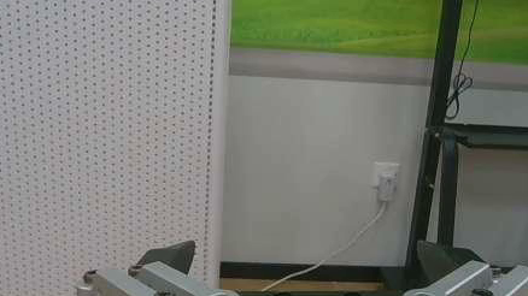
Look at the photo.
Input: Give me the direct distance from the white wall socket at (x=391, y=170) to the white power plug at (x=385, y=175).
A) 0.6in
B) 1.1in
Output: B)
